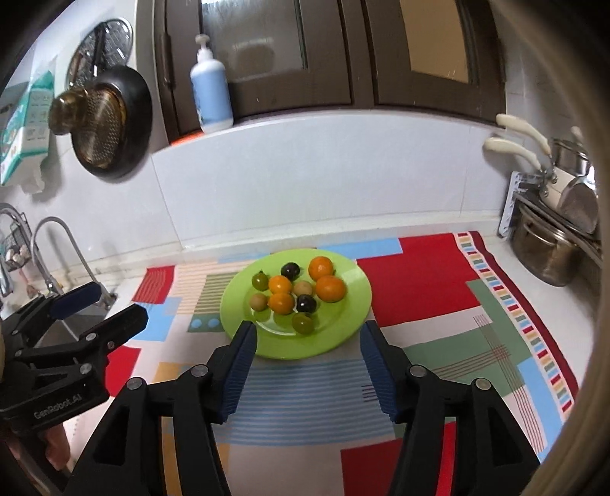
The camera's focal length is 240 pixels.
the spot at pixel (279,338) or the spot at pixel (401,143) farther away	spot at pixel (401,143)
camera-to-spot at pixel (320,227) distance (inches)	16.6
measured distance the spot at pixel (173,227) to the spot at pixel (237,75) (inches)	12.5
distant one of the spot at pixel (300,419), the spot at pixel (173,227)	spot at pixel (173,227)
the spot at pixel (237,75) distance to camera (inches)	12.3
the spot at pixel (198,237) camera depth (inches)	16.6
